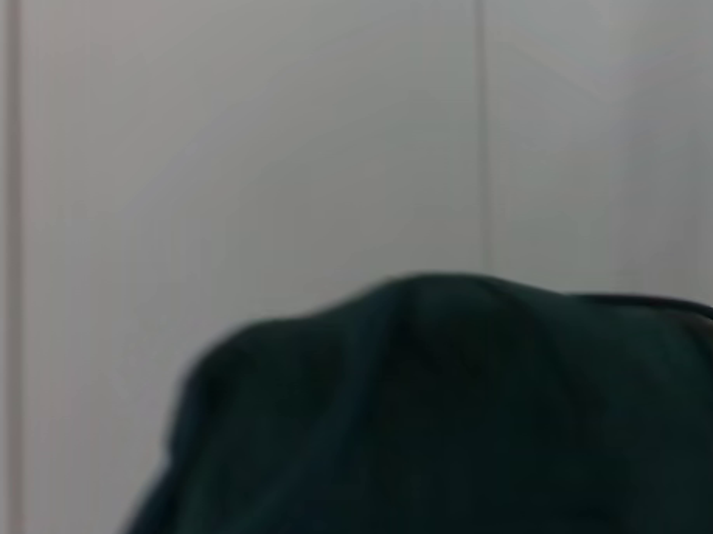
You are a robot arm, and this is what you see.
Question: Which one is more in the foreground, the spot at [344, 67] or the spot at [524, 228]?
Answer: The spot at [344, 67].

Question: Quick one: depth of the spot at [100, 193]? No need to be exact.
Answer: 528 mm.

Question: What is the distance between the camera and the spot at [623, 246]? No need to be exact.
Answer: 877 mm.

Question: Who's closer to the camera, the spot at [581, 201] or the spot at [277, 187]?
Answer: The spot at [277, 187].

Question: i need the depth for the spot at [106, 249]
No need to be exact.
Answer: 527 mm.

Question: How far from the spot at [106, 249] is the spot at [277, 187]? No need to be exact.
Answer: 125 mm.

